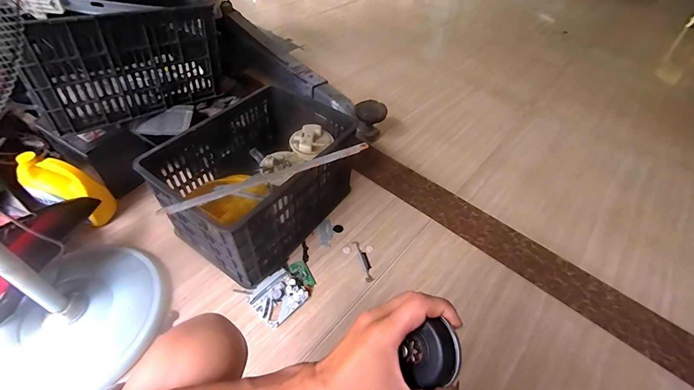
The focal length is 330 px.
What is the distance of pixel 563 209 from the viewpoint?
3.564ft

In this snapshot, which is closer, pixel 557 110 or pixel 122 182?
pixel 122 182

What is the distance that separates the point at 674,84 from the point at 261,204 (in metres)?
2.238

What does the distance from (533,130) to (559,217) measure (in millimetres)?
444

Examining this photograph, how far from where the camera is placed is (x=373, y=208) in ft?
3.475

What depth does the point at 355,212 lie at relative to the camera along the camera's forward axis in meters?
1.040

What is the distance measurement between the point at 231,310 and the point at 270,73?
1.034 metres

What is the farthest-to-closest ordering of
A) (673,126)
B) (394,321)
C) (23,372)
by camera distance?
1. (673,126)
2. (23,372)
3. (394,321)

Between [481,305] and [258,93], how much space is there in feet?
2.862

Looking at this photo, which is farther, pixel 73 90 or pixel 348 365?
pixel 73 90

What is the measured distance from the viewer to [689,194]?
1.102m

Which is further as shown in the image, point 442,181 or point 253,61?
point 253,61

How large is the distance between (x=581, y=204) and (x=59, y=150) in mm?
1713

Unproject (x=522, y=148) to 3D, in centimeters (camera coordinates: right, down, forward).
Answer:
(68.2, -18.1, 128.0)

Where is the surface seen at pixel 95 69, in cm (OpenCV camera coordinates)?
(-61.3, -30.6, 80.3)

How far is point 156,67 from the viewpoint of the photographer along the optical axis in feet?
2.968

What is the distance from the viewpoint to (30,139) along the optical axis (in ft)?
3.477

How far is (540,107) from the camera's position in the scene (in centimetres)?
144.7

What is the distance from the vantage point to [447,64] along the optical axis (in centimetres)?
178.6

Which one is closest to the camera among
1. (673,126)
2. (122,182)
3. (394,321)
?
(394,321)

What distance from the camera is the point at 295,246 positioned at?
3.115 feet

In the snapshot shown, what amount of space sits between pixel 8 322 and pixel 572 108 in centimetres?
198.7

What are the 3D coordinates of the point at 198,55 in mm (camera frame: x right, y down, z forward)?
(-435, -410, 965)
